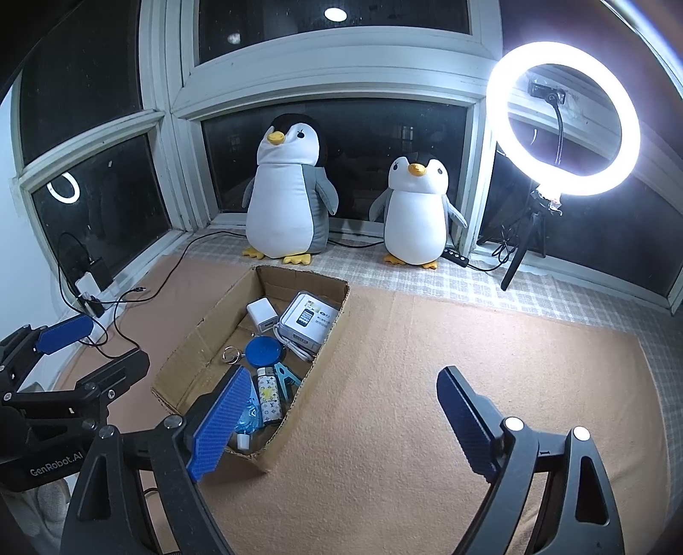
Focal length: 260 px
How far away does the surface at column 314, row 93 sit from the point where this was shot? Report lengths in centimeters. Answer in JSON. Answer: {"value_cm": 39.9}
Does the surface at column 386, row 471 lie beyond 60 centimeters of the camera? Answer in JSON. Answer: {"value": false}
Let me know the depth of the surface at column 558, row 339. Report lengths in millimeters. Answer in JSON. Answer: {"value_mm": 341}
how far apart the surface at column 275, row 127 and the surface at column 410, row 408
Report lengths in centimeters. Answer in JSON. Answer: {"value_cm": 51.9}
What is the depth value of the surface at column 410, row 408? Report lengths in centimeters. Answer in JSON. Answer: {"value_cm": 28.9}
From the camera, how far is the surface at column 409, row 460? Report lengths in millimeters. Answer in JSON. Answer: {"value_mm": 240}
